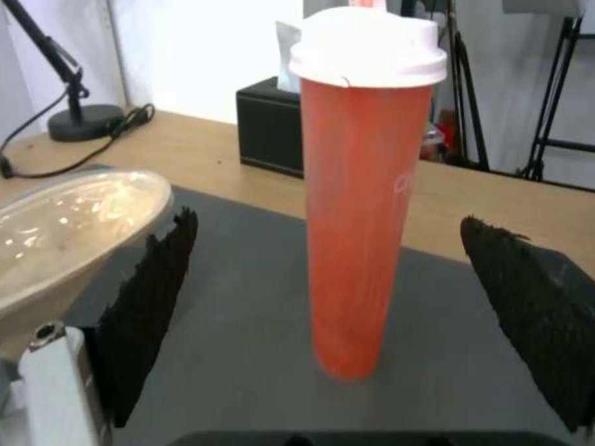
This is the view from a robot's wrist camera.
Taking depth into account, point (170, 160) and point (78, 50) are 51.6 centimetres apart.
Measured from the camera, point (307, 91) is 16.9 centimetres away.
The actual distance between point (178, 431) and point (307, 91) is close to 18.9 centimetres.
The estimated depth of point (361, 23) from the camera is 14.7 centimetres.
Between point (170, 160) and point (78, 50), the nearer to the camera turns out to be point (170, 160).
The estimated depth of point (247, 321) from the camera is 29.0 centimetres.
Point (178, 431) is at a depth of 21.9 centimetres.
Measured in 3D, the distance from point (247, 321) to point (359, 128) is 18.3 centimetres.
